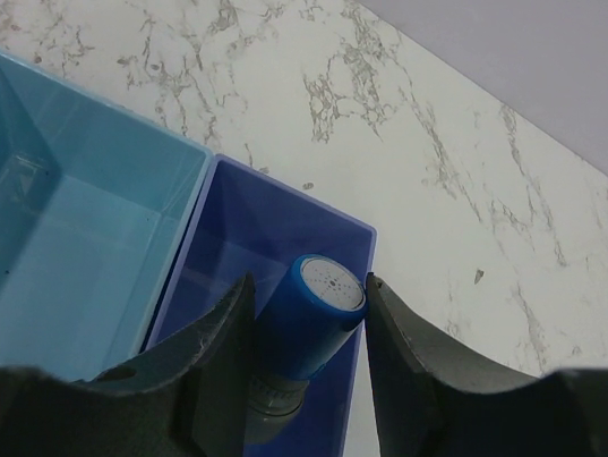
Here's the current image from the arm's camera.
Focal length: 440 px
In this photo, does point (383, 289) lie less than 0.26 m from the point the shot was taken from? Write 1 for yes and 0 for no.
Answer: 1
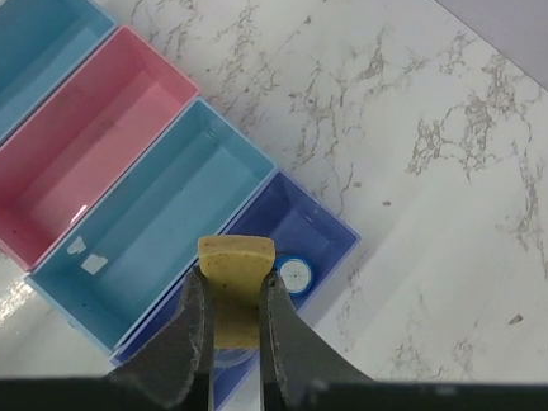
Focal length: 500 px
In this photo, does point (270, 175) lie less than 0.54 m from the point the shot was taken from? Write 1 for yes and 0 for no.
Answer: 1
